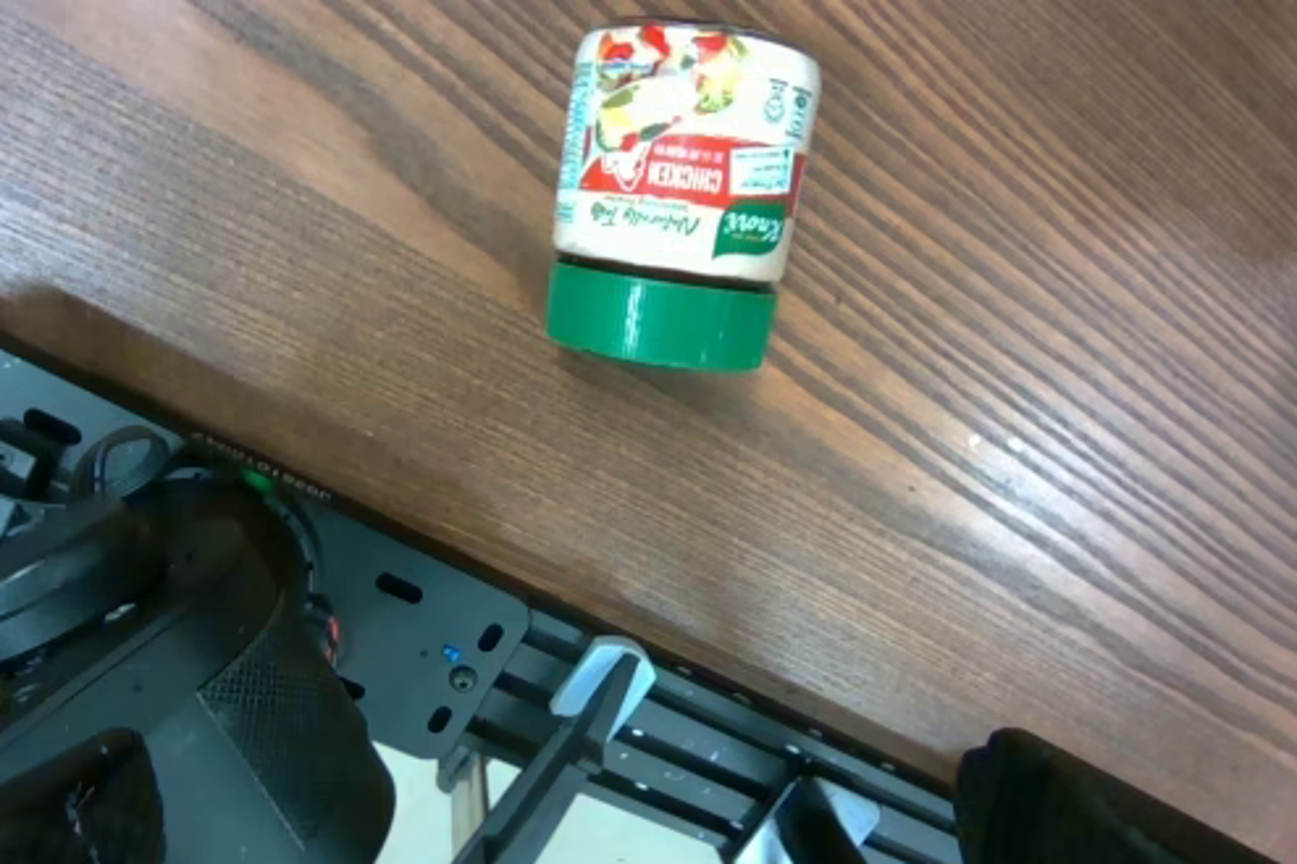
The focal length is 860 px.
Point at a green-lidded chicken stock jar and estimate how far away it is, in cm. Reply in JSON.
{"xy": [694, 93], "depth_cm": 20.7}
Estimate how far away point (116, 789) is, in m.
0.09
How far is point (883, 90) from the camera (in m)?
0.28
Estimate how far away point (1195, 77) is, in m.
0.29
